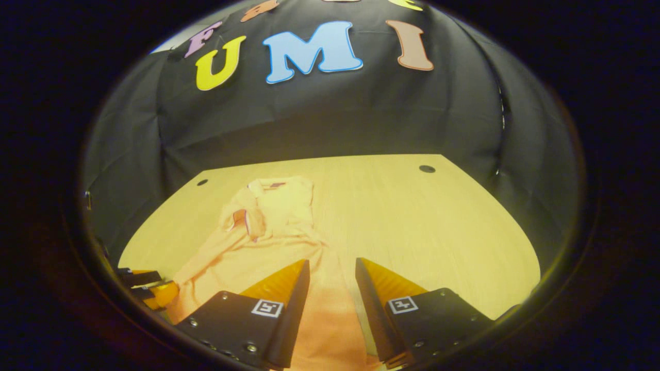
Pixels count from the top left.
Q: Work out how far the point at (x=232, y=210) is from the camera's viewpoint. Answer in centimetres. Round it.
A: ~28 cm.
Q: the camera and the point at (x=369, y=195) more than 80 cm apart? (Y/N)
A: N.
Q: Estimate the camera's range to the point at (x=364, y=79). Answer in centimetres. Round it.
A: ~42 cm.
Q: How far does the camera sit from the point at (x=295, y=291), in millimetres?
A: ~89 mm.
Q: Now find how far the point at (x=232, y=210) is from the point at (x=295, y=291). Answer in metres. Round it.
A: ~0.26 m.
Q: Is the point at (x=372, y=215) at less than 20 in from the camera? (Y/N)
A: Y.
